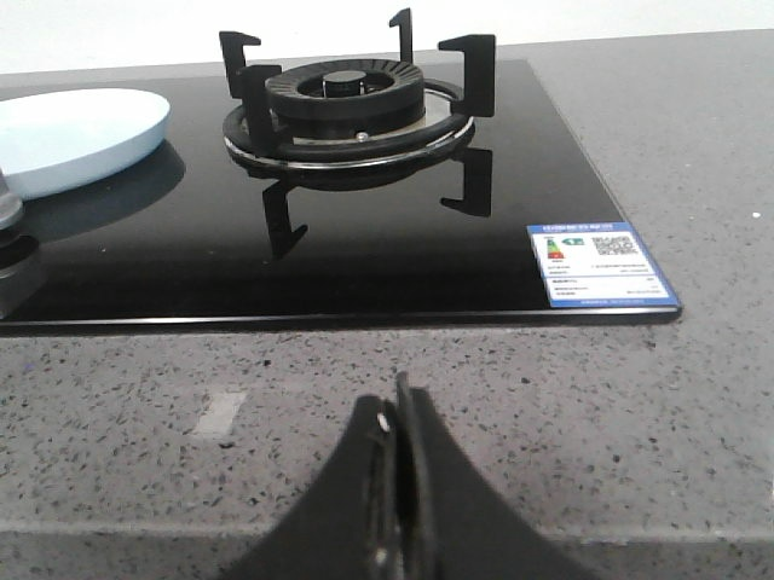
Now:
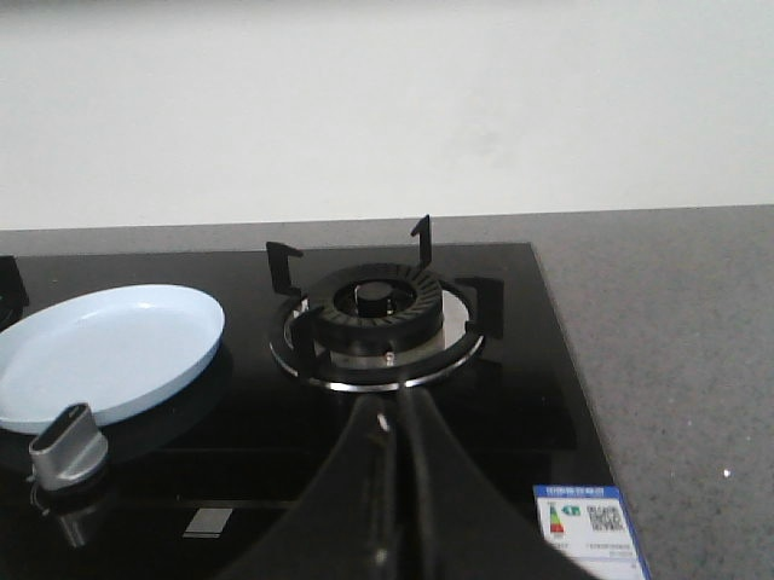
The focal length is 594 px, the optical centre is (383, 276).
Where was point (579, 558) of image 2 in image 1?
[583, 278]
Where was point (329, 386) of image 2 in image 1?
[291, 165]
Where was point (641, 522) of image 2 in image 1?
[656, 255]
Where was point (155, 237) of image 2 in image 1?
[106, 75]
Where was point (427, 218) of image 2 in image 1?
[407, 10]
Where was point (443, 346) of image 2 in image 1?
[424, 126]
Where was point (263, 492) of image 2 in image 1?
[207, 247]
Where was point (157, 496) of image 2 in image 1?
[80, 253]
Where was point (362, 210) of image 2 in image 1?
[338, 45]
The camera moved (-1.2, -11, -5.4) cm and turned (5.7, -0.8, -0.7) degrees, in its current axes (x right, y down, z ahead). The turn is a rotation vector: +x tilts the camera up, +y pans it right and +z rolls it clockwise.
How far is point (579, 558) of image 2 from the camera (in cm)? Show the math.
Match in image 1: (583, 278)
Lens distortion: small
With the camera's turn undone = (583, 278) rotated by (-5.7, 0.8, 0.7) degrees = (593, 340)
Disparity in y = 340 − 558 = -218 px
Pixels from centre = 340 − 276 = 64 px
Depth = (focal length × move down − pixels from centre × move ahead) / disparity = (594 × (-11) − 64 × (-5.4)) / (-218) = (-6534 − (-345.6)) / (-218) = -6188.4 / (-218) = 28.4 cm
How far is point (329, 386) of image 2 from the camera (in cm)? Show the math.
Match in image 1: (291, 165)
Lens distortion: small
With the camera's turn undone = (291, 165) rotated by (-5.7, 0.8, 0.7) degrees = (302, 224)
Disparity in y = 224 − 386 = -162 px
Pixels from centre = 224 − 276 = -52 px
Depth = (focal length × move down − pixels from centre × move ahead) / disparity = (594 × (-11) − (-52) × (-5.4)) / (-162) = (-6534 − 280.8) / (-162) = -6814.8 / (-162) = 42.1 cm
